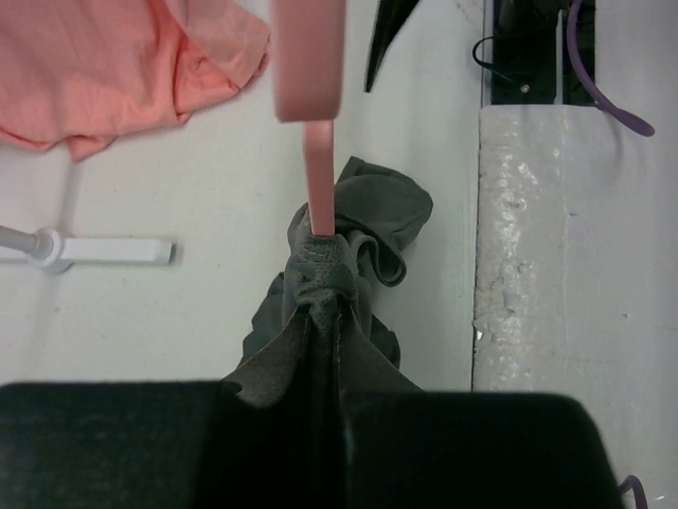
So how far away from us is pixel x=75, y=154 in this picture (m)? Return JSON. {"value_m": 0.581}
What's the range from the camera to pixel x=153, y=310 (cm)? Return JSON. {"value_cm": 52.5}
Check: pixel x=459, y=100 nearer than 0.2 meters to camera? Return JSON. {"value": false}
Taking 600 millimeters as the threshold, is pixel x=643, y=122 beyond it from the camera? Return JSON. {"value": false}
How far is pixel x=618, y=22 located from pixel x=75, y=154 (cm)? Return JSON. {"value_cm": 72.2}
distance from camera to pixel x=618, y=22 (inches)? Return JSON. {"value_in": 18.8}
